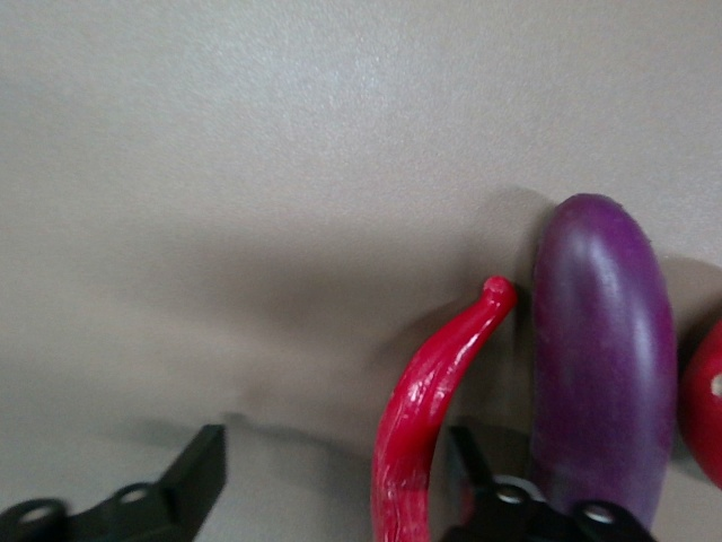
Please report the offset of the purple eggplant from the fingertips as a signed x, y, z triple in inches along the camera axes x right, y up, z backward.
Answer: 3.1, 1.5, 1.7
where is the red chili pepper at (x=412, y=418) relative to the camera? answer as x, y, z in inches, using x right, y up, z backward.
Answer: 0.6, -1.7, -5.2
